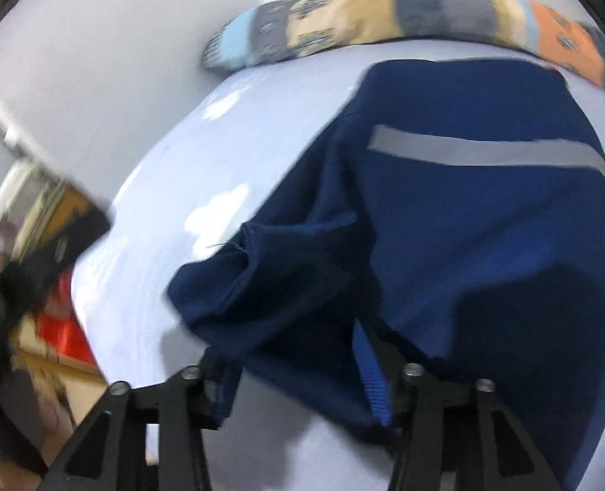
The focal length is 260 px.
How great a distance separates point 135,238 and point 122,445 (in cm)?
43.5

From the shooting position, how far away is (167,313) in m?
0.268

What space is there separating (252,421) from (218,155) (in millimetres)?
391

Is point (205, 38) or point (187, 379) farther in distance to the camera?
point (205, 38)

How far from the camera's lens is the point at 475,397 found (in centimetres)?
5.4

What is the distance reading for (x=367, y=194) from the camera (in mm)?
138

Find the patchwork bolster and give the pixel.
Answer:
(417, 16)

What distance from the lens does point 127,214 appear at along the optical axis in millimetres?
457

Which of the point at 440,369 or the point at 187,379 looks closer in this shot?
the point at 187,379

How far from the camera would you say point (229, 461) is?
0.153 metres

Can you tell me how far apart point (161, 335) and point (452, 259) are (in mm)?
294

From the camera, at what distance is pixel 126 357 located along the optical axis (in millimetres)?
260

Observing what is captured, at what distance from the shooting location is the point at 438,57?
12.96 inches

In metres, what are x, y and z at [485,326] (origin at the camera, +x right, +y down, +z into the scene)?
(0.082, 0.035, 0.089)

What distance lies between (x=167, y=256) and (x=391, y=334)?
31.1 cm

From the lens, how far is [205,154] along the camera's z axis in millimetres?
432

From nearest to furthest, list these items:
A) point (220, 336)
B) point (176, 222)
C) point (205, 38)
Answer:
point (220, 336) < point (176, 222) < point (205, 38)

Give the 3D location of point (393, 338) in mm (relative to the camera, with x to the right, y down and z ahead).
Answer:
(43, 43, 111)

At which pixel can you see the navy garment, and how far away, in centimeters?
(480, 229), 10.5 centimeters
